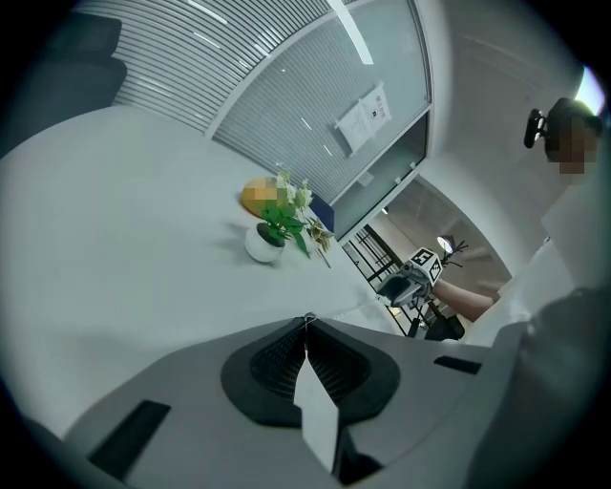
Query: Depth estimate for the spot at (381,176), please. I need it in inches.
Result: 71.5 inches
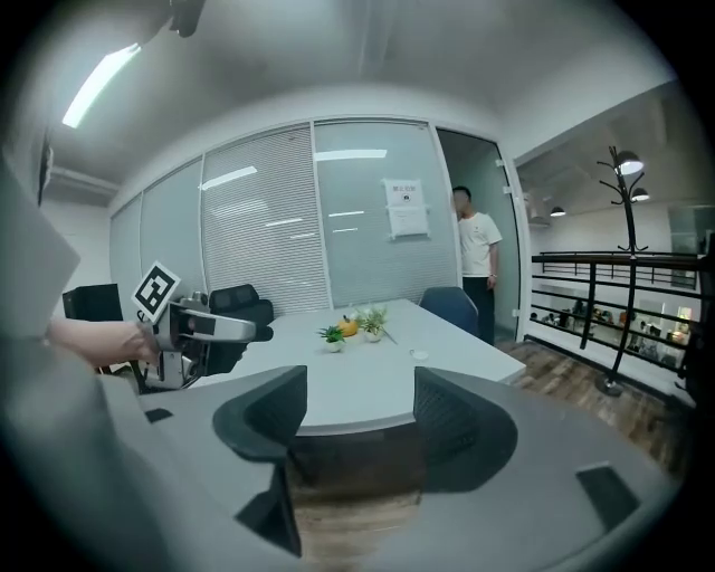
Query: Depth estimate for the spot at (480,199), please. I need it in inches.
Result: 64.3 inches
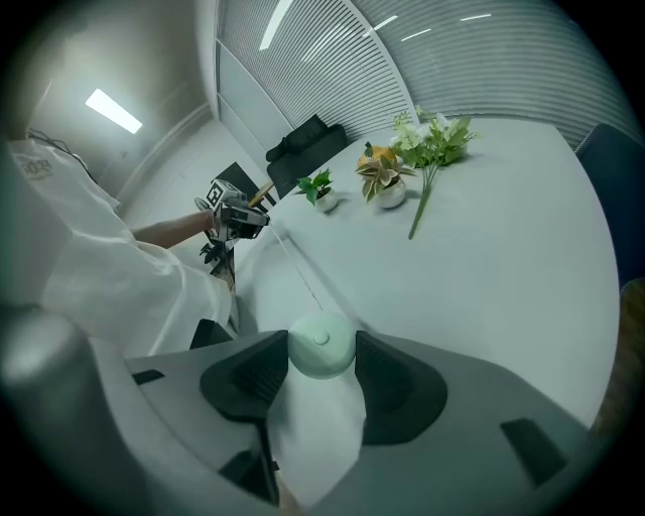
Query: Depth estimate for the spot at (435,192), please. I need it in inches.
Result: 8.3 inches
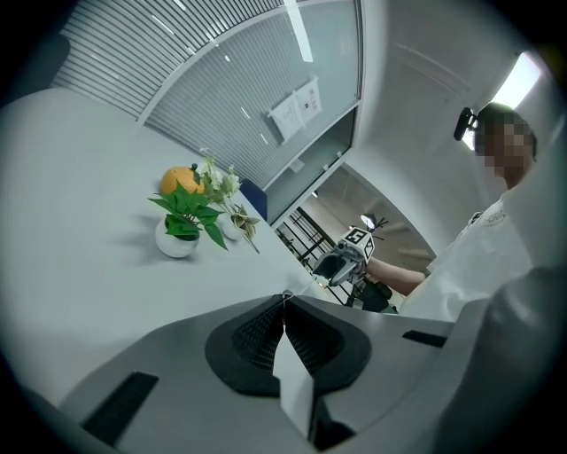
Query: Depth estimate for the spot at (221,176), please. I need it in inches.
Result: 15.5 inches
